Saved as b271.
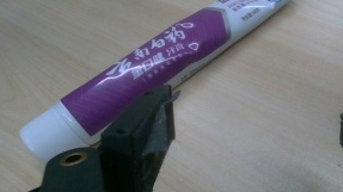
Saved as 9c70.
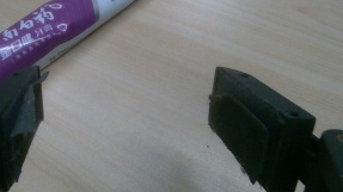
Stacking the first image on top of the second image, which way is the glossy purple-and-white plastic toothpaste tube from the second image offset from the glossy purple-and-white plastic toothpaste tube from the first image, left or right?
left
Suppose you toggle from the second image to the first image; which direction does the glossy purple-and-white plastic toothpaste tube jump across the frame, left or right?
right
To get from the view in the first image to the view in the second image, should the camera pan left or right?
right
